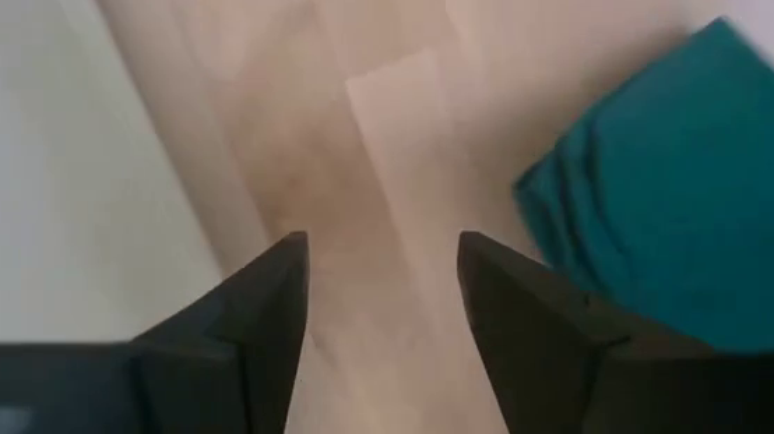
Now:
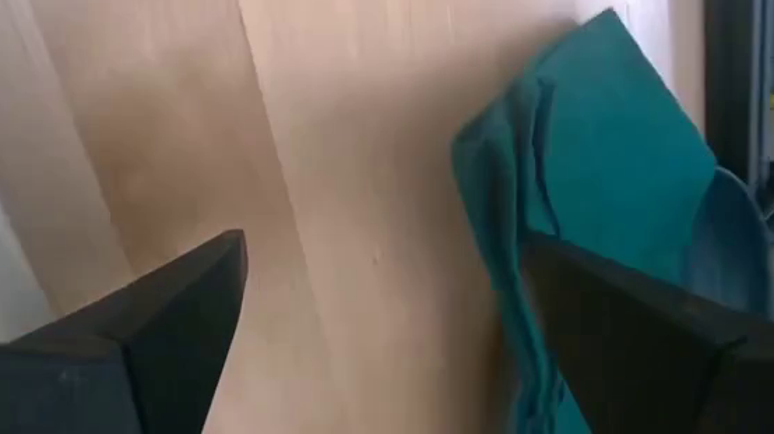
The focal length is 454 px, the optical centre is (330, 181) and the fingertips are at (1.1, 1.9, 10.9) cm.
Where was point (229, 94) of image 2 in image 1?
[344, 152]
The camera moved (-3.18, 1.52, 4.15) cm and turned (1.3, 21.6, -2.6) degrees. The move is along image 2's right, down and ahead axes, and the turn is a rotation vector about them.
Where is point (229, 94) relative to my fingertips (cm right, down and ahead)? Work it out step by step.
In image 1: (344, 152)
Lens distortion: small
Corrected for the turn = (344, 152) rotated by (-1.3, -21.6, 2.6) degrees = (168, 158)
Parallax in y = 158 - 94 = 64 px
Pixels from centre = 158 - 181 = -23 px
Depth = (focal length × move down - pixels from centre × move ahead) / parallax = (454 × 1.52 - (-23) × 4.15) / 64 = (690.08 - (-95.45)) / 64 = 785.53 / 64 = 12.3 cm
Right of the camera = (x - centre x) × depth / focal length = (229 - 330) × 12.3 / 454 = -2.7 cm
Down from the camera = (y - centre y) × depth / focal length = (94 - 181) × 12.3 / 454 = -2.4 cm
Offset = (right, down, depth) - fingertips = (-2.7, -2.4, 12.3) - (1.1, 1.9, 10.9) = (-3.8, -4.3, 1.4) cm
Would closing now pinch that exact spot? no
